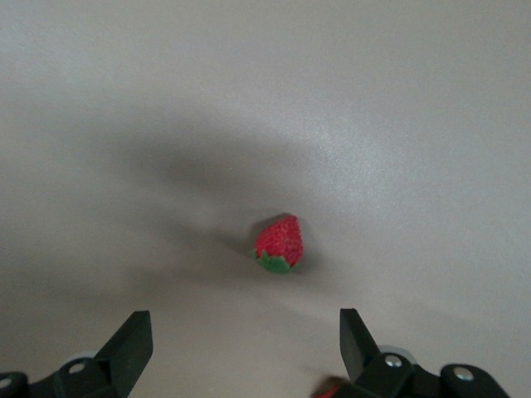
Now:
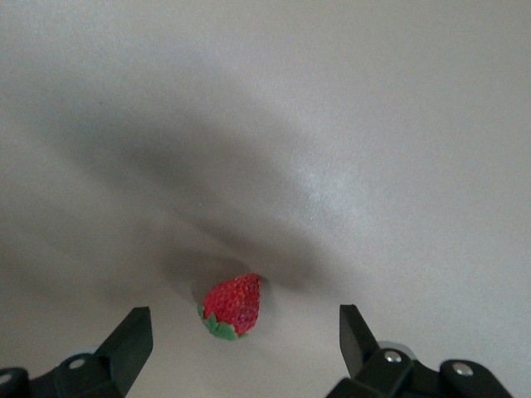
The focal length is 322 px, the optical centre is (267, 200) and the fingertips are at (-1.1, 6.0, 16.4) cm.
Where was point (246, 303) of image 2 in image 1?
[289, 236]
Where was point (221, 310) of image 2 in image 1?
[270, 246]
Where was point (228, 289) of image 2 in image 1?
[272, 229]
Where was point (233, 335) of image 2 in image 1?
[285, 265]
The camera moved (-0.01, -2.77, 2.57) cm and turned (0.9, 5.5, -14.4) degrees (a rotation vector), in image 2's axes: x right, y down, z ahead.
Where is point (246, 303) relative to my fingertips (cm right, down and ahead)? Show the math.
In image 1: (289, 236)
Lens distortion: small
Corrected for the turn = (289, 236) rotated by (-0.9, -5.5, 14.4) degrees = (248, 242)
Parallax in y = 242 - 303 = -61 px
Pixels from centre = 242 - 200 = 42 px
Depth = (focal length * move down - pixels from centre * move ahead) / parallax = (322 * (-2.77) - 42 * 2.57) / (-61) = (-891.94 - 107.94) / (-61) = -999.88 / (-61) = 16.4 cm
Right of the camera = (x - centre x) * depth / focal length = (246 - 267) * 16.4 / 322 = -1.1 cm
Down from the camera = (y - centre y) * depth / focal length = (303 - 200) * 16.4 / 322 = 5.2 cm
Offset = (right, down, depth) - fingertips = (-1.1, 5.2, 16.4) - (-1.1, 6.0, 16.4) = (0.0, -0.8, 0.0) cm
Between the fingers? yes
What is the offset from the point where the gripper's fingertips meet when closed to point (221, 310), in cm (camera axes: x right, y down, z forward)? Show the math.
In image 1: (270, 246)
Lens distortion: small
Corrected for the turn = (270, 246) rotated by (-0.9, -5.5, 14.4) degrees = (227, 247)
Parallax in y = 247 - 310 = -63 px
Pixels from centre = 247 - 200 = 47 px
Depth = (focal length * move down - pixels from centre * move ahead) / parallax = (322 * (-2.77) - 47 * 2.57) / (-63) = (-891.94 - 120.79) / (-63) = -1012.73 / (-63) = 16.1 cm
Right of the camera = (x - centre x) * depth / focal length = (221 - 267) * 16.1 / 322 = -2.3 cm
Down from the camera = (y - centre y) * depth / focal length = (310 - 200) * 16.1 / 322 = 5.5 cm
Offset = (right, down, depth) - fingertips = (-2.3, 5.5, 16.1) - (-1.1, 6.0, 16.4) = (-1.2, -0.5, -0.3) cm
Between the fingers? yes
